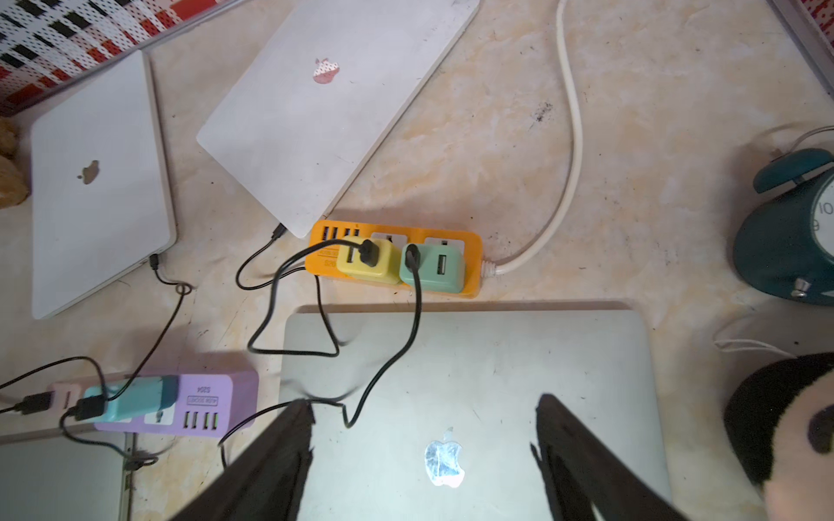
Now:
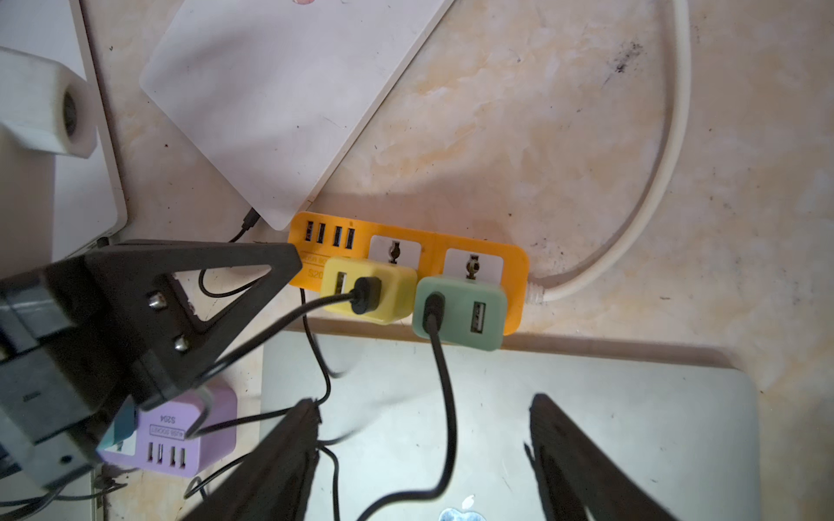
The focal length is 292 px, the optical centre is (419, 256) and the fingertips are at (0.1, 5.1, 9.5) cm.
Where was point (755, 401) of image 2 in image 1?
[647, 333]
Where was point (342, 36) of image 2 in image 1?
[349, 104]
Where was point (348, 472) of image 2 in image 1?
[352, 421]
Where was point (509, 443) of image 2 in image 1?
[477, 382]
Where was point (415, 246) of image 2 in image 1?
[403, 238]
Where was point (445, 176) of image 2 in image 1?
[424, 194]
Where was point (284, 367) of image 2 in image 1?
[300, 342]
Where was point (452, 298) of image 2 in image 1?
[424, 251]
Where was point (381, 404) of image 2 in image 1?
[378, 362]
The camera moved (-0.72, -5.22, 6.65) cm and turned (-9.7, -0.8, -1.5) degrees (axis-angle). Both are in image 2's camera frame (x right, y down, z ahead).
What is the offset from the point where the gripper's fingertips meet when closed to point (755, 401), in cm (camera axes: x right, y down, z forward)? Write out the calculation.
Match in image 1: (647, 333)
Lens distortion: small
Without the rotation = (647, 333) rotated by (9.7, 0.8, 1.5) degrees = (645, 288)
Disparity in y = 288 - 401 = -113 px
Pixels from centre = 288 - 256 = 32 px
Depth = (focal length * move down - pixels from centre * move ahead) / disparity = (292 * (-5.22) - 32 * 6.65) / (-113) = (-1524.24 - 212.8) / (-113) = -1737.04 / (-113) = 15.4 cm
Right of the camera ~ 17.7 cm
Down from the camera ~ 7.2 cm
From the fingertips = (right, down, depth) - fingertips = (17.7, 7.2, 15.4) - (0.1, 5.1, 9.5) = (17.6, 2.1, 5.9) cm
Would the fingertips close on that exact spot? no
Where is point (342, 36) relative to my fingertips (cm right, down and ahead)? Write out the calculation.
Match in image 1: (349, 104)
Lens distortion: small
Without the rotation = (349, 104) rotated by (9.7, 0.8, 1.5) degrees = (351, 33)
Disparity in x = 351 - 342 = 9 px, too small to triangulate
Estimated depth ~ 22.2 cm
Right of the camera ~ -5.9 cm
Down from the camera ~ -15.6 cm
From the fingertips = (right, down, depth) - fingertips = (-5.9, -15.6, 22.2) - (0.1, 5.1, 9.5) = (-6.0, -20.7, 12.7) cm
Would the fingertips close on that exact spot? no
